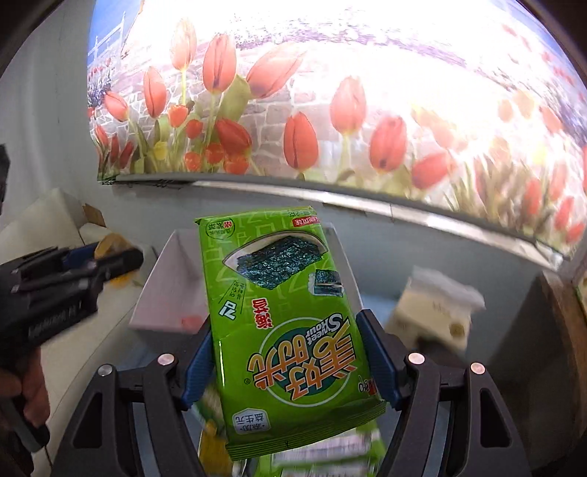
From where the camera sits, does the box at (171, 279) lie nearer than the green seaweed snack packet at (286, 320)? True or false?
False.
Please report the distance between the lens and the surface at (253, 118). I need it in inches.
I'd estimate 14.0 inches.
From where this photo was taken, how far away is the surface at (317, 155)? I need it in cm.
Approximately 36.2 centimeters.
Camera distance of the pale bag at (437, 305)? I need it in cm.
28.2 centimeters or so.
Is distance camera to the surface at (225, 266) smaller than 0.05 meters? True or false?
False.
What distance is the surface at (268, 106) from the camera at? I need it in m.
Looks like 0.338 meters.
